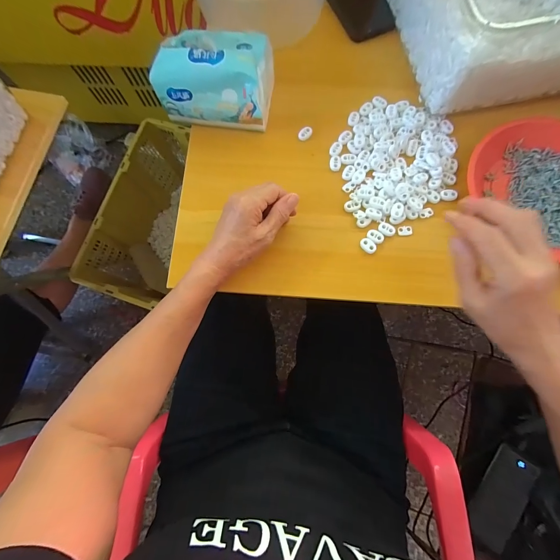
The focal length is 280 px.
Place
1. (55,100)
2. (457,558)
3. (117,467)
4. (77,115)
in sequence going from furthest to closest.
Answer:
(77,115), (55,100), (457,558), (117,467)

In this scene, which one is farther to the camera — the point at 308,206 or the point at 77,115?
the point at 77,115

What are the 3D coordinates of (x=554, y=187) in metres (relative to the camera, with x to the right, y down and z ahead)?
(0.355, -0.120, 0.365)

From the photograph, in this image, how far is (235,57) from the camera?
339 mm

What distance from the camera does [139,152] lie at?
0.761 meters

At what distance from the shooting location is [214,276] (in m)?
0.325

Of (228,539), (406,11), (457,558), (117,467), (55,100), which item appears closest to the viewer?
(228,539)

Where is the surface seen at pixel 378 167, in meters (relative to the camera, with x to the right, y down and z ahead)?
(0.134, -0.154, 0.385)

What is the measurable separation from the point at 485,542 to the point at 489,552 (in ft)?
0.052

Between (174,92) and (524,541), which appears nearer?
(174,92)

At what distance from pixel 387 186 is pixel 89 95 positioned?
981mm

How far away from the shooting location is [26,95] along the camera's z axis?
1.360ft

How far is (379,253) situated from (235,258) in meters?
0.187

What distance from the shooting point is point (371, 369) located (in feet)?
1.573

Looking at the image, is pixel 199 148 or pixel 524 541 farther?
pixel 524 541

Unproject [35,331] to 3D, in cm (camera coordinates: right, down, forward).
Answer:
(-56.2, 11.7, 64.8)

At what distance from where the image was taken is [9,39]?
765mm

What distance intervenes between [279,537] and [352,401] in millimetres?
290

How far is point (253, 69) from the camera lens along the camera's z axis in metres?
0.342

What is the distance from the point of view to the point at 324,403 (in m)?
0.486

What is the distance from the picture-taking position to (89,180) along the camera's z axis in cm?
84.1

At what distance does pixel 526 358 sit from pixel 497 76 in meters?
0.318

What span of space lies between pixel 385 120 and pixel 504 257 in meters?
0.262
